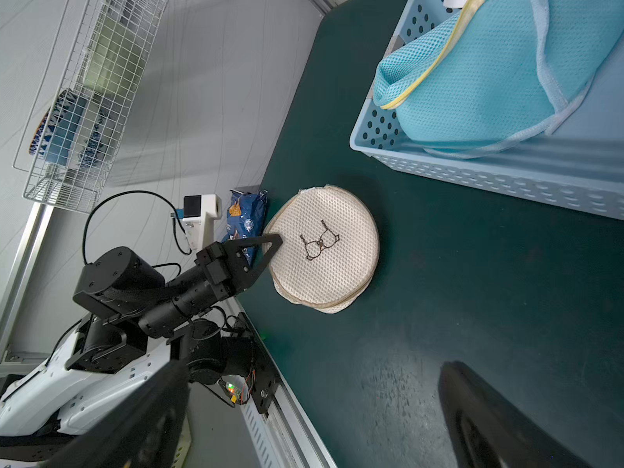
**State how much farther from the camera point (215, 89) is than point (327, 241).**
Roughly 26.0 cm.

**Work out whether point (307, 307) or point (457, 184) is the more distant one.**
Looks like point (307, 307).

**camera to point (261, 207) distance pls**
63.8 cm, roughly.

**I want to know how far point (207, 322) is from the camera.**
Looks like 44.4 cm.

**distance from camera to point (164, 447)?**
Looks like 8.5 cm.

